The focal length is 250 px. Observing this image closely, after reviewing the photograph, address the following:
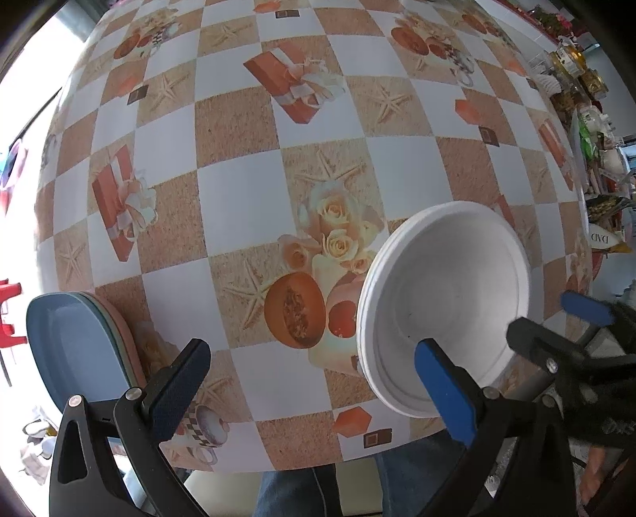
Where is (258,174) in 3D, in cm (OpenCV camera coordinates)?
(-5.1, -9.3, 22.1)

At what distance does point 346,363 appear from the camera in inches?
9.22

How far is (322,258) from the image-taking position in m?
0.23

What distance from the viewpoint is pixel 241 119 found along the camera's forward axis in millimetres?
216

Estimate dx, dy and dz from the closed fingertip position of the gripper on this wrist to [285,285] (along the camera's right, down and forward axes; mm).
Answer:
(-24, -21, 97)

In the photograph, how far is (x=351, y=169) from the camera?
225 mm

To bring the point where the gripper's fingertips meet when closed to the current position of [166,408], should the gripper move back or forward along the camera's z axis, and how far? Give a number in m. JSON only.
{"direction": "back", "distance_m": 0.064}

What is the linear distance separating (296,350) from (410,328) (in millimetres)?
116

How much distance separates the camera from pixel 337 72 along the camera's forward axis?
0.717 feet

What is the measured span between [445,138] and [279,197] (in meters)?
0.21

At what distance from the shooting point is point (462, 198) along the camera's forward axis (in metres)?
0.23

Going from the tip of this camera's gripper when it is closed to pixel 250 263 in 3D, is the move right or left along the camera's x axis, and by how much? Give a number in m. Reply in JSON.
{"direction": "left", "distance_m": 0.056}

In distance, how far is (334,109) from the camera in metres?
0.22

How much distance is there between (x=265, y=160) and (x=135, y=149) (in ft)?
0.55

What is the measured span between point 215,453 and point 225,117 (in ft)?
1.31

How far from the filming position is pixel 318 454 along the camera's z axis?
0.24 meters

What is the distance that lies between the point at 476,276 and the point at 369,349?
14.9 cm

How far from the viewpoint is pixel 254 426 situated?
0.23 meters

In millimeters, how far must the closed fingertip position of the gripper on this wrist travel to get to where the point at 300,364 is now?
117

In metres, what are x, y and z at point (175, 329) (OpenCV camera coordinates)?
(-0.141, 0.061, 0.224)

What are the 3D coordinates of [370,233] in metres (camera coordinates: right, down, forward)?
(0.056, -0.036, 0.229)

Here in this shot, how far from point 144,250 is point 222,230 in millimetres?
94
